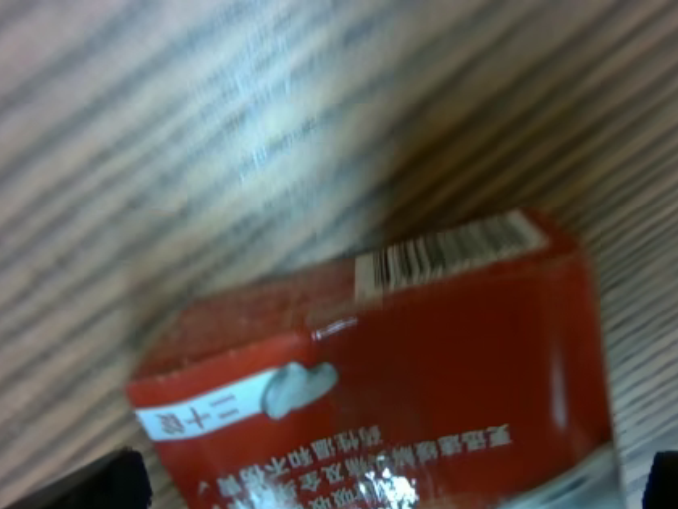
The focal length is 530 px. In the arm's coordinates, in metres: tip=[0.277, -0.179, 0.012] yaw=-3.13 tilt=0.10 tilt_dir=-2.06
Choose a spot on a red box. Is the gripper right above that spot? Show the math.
Red box: pixel (367, 395)
Where the gripper would land: (388, 480)
Error right in the picture ~ -0.004 m
Error up in the picture ~ 0.023 m
Picture right, in the arm's axes = (cos(yaw), sin(yaw)) = (cos(-3.13), sin(-3.13)) = (-1.000, -0.012)
Picture up, in the arm's axes = (-sin(yaw), cos(yaw)) = (0.012, -1.000)
Move = error right * picture right + error up * picture up = -0.004 * (-1.000, -0.012) + 0.023 * (0.012, -1.000) = (0.004, -0.023) m
New position = tip + move = (0.277, -0.179) + (0.004, -0.023) = (0.281, -0.202) m
Length of the move = sqrt(0.004**2 + (-0.023)**2) = 0.023 m
Lined up (within 0.02 m)? 0.023 >= 0.02, so no
